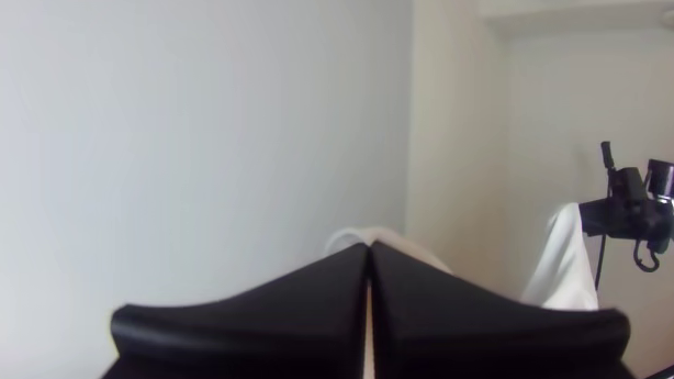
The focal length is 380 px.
Input: Does the point at (194, 164) lie farther from the camera than the point at (515, 185)?
Output: Nope.
Input: From the camera, how far is the point at (397, 4)?
Output: ~1.31 metres.
Input: Tell me how far into the scene the point at (218, 107) sits, measured from the camera.
Output: ~0.89 metres.
Input: What's the depth to the point at (555, 103)?
Output: ~1.79 metres.
Input: Depth estimate for the point at (408, 4), please.
Output: ~1.36 metres.
Input: Say the depth of the point at (132, 148).
Output: ~0.76 metres.
